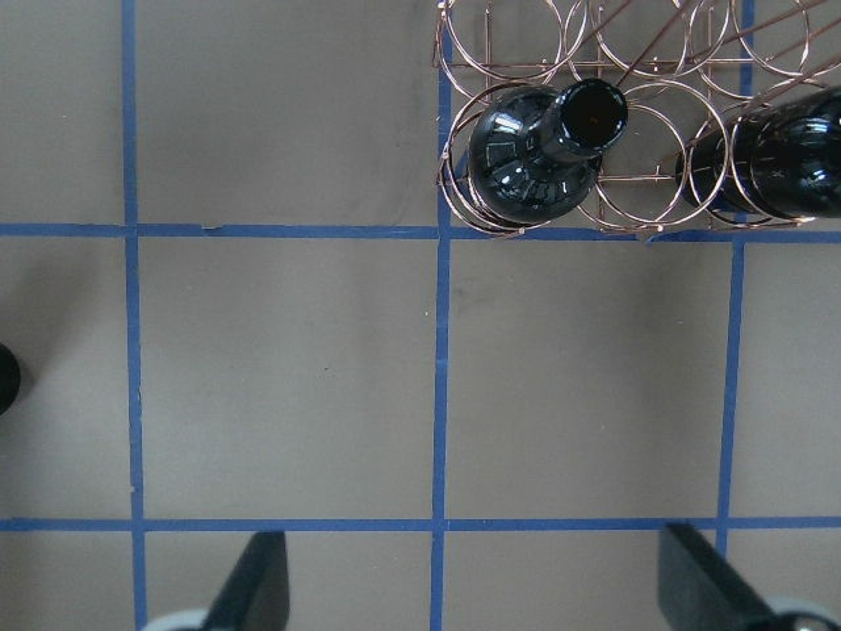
Judging by the wrist camera, the tool tip reaches alignment with the bottle near <542, 138> by moving up.
The gripper's remaining advance to be level with the bottle near <542, 138> is 114 millimetres.
Centering the tool tip on the bottle near <542, 138> calls for a sideways translation of 39 millimetres to the right.
